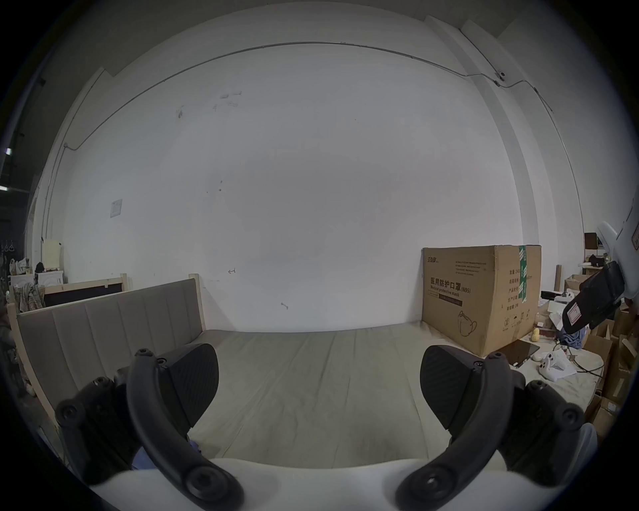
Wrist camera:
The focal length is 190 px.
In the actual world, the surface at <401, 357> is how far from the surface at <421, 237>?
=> 31.5 inches
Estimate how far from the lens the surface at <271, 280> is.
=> 44.8 inches
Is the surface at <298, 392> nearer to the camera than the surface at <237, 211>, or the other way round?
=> the surface at <298, 392>
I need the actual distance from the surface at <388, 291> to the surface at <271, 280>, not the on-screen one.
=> 29.5 inches
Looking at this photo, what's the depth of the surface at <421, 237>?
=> 45.7 inches
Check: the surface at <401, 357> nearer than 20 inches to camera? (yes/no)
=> no
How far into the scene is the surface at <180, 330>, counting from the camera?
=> 32.1 inches
